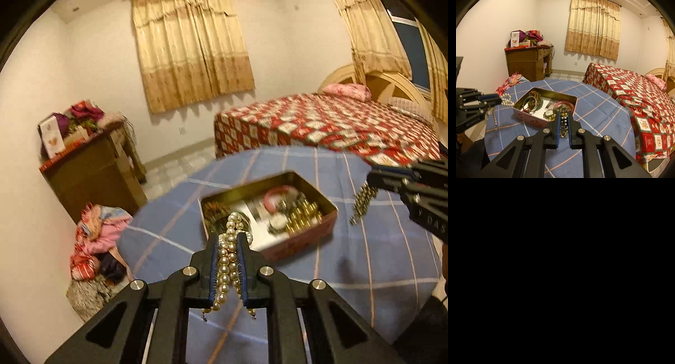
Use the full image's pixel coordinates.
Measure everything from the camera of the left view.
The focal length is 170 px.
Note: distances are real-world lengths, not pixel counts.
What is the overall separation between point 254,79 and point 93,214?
2603mm

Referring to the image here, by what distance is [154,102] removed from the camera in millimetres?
1763

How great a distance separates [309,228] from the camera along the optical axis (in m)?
0.211

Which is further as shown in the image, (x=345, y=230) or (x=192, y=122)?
(x=192, y=122)

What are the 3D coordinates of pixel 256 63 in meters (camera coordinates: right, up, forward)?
(0.457, 1.948, 2.036)

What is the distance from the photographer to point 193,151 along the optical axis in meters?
2.377

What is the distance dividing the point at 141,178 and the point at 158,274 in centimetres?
192.7

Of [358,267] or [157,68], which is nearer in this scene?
[358,267]

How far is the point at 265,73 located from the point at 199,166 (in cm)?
181.7

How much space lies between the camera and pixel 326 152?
0.443 metres

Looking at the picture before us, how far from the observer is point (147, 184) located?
6.138 feet

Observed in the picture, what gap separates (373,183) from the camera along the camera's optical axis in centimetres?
13.0

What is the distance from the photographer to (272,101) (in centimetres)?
147.7

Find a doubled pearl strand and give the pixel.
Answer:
[228,261]

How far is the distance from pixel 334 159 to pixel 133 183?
1.305m

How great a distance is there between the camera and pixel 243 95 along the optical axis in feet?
7.403

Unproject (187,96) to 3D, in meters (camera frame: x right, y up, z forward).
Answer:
(-0.485, 1.218, 1.890)

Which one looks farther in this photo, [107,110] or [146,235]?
[107,110]
